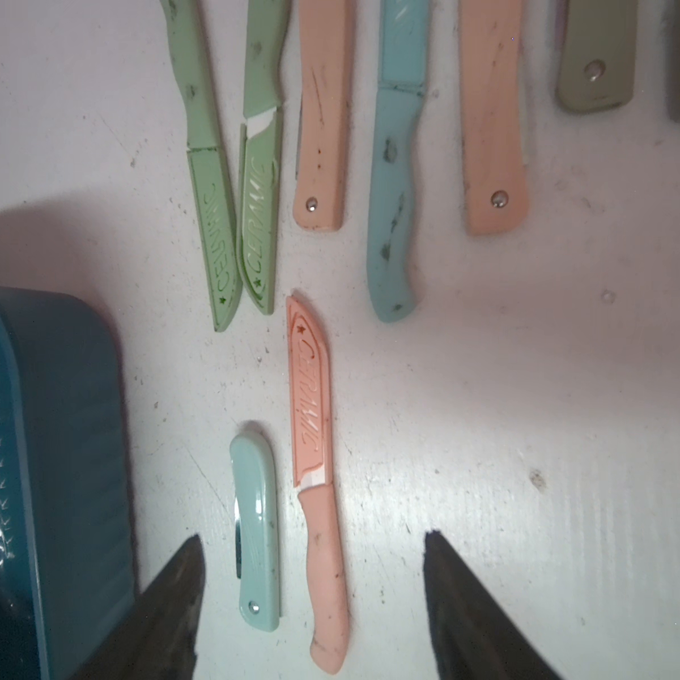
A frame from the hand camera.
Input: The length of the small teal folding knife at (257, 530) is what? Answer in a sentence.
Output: The true length of the small teal folding knife at (257, 530), not its pixel size, is 10.4 cm.
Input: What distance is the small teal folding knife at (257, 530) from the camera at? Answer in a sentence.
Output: Relative to the camera, the small teal folding knife at (257, 530) sits at a depth of 19.8 cm.
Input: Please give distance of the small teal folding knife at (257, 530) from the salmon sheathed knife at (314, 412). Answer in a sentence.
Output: The direct distance between the small teal folding knife at (257, 530) and the salmon sheathed knife at (314, 412) works out to 6.8 cm.
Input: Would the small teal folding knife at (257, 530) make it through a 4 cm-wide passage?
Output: yes
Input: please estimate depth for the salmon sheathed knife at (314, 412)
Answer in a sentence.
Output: Looking through the camera, the salmon sheathed knife at (314, 412) is about 18.5 cm away.
